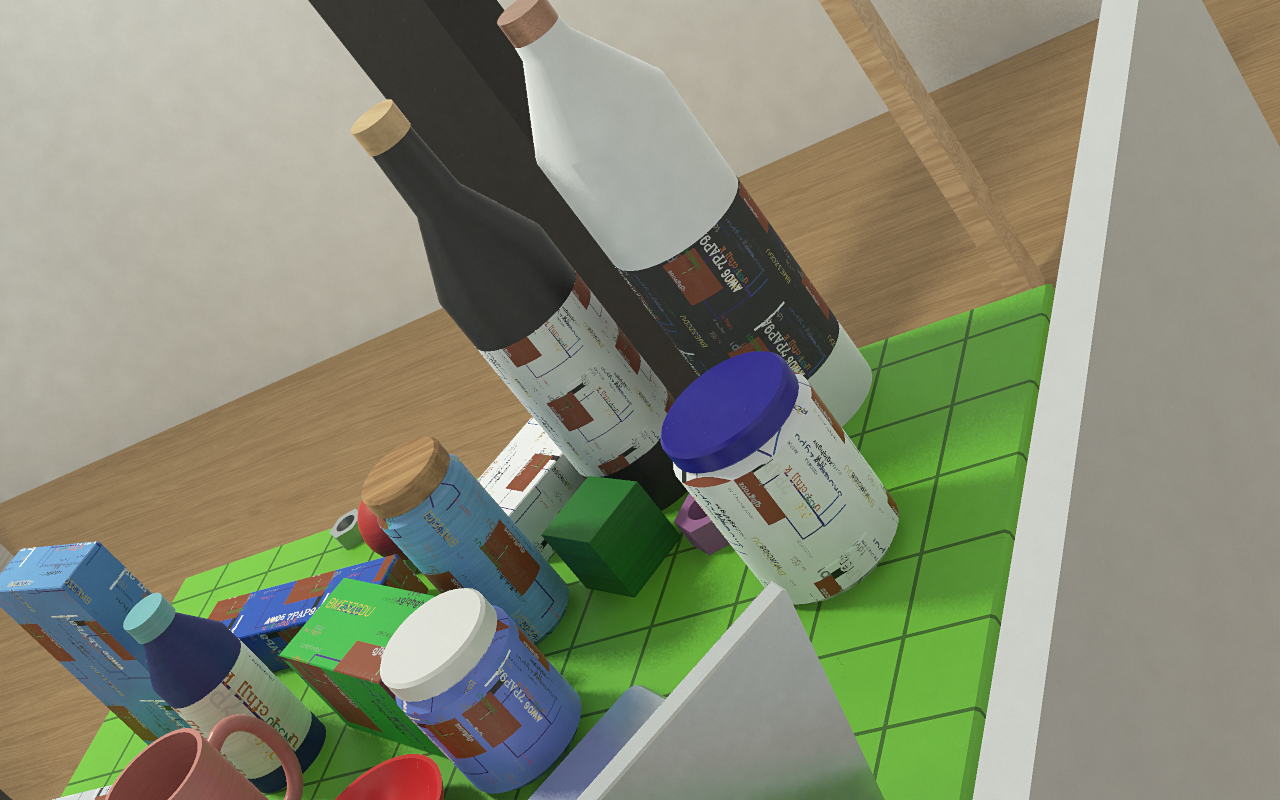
Relative to the camera, the spot at column 954, row 190 sits at a depth of 278.6 cm.
The nut at pixel column 347, row 530 appears at a camera distance of 143.7 cm.
Along the camera's viewing axis, the jar at pixel column 779, row 477 is 101.6 cm out.
